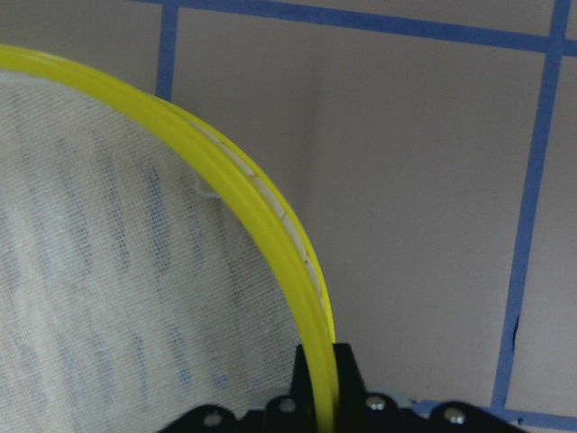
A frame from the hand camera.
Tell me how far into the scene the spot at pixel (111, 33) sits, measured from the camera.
roughly 253 millimeters
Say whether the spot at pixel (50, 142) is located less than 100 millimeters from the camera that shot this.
no
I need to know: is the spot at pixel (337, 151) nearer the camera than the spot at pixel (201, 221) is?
no
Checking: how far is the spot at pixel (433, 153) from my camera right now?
roughly 257 millimeters
